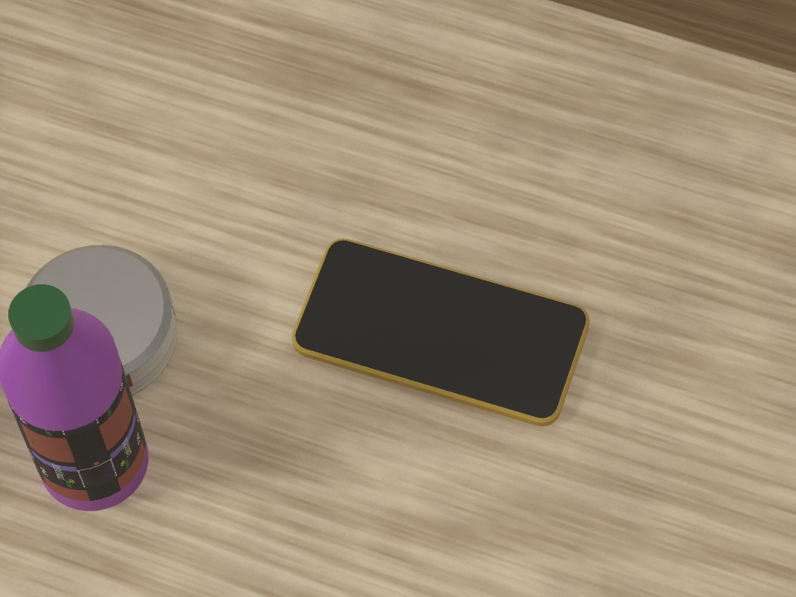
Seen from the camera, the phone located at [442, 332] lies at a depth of 1.34 m.
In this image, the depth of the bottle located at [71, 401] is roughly 1.19 m.
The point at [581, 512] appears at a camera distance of 1.30 m.
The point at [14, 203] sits 1.40 m from the camera.
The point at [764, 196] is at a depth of 1.38 m.
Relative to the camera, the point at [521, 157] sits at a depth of 1.40 m.
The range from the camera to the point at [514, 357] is 1.33 m.
